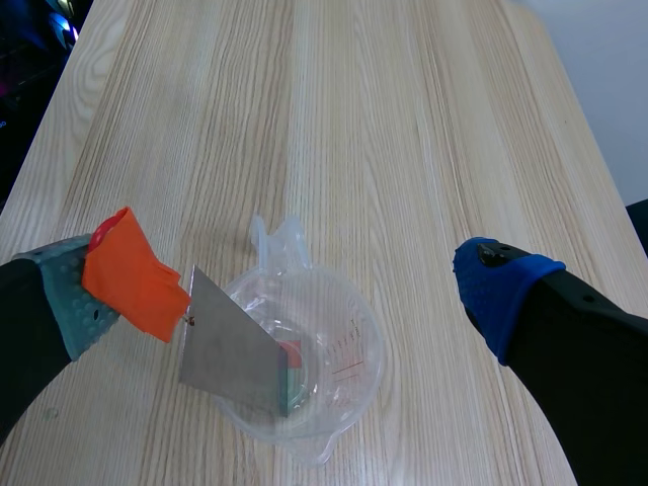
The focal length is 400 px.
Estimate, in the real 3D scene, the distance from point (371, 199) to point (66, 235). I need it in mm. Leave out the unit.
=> 245
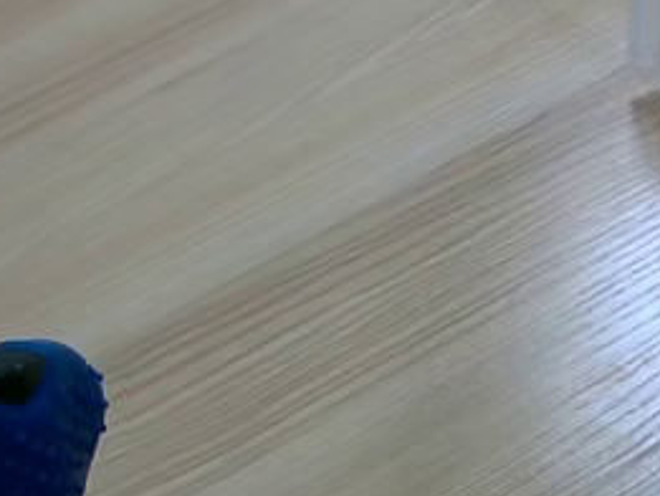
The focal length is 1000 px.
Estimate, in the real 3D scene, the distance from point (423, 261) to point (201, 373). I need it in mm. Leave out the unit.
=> 90
